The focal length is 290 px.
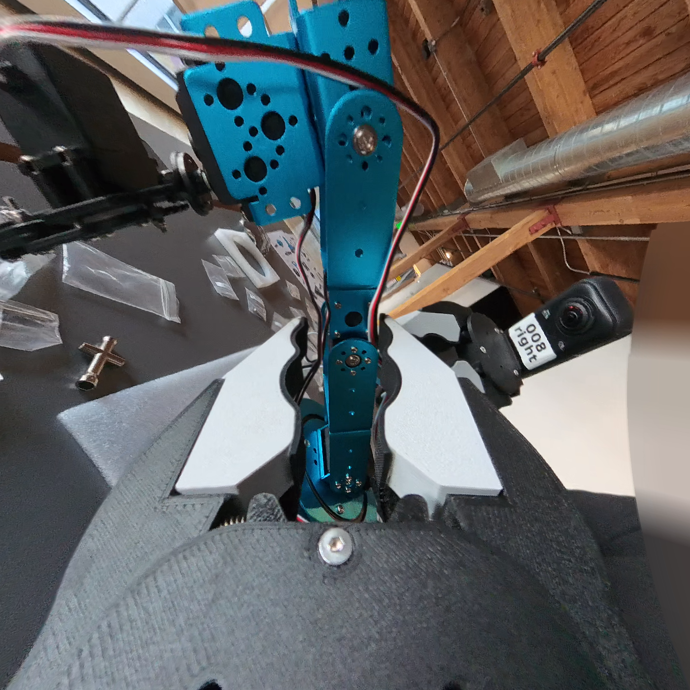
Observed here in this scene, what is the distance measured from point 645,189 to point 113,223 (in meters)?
2.889

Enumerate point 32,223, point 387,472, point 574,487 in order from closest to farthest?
1. point 387,472
2. point 32,223
3. point 574,487

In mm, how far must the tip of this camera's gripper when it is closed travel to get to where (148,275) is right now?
253

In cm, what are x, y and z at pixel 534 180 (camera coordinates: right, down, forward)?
(166.5, -144.7, 254.8)

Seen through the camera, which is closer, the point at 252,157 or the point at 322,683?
the point at 322,683

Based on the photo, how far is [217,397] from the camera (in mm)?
87

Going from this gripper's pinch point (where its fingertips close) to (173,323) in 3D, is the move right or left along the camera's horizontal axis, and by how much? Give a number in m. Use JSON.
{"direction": "left", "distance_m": 0.171}

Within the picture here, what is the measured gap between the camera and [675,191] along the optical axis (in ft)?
5.525

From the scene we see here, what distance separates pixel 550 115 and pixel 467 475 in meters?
3.571

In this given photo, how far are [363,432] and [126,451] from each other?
0.487 feet

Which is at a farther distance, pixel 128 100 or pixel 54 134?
pixel 128 100

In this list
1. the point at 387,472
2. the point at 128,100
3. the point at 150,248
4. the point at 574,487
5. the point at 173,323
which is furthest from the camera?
the point at 128,100

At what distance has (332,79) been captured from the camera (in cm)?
8.6

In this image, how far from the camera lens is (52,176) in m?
0.087

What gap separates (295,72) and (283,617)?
0.448 feet

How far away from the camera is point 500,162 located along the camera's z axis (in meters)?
2.901

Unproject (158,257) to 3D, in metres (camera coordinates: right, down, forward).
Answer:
(-0.213, -0.099, 0.330)

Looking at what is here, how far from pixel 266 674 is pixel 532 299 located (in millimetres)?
5966

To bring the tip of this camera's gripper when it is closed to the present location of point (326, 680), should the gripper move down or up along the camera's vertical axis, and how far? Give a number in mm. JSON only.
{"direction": "down", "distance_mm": 58}

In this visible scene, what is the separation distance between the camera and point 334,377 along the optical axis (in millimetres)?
146

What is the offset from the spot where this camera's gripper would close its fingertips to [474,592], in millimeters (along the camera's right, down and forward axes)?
(21, 53, -108)

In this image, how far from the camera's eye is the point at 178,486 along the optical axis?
6.4cm

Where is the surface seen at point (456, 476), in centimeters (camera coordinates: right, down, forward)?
(2.5, 2.9, 6.5)

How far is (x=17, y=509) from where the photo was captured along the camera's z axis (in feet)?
0.435

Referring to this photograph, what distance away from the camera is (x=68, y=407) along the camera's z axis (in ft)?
0.566

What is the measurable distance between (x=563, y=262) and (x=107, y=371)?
5.129m
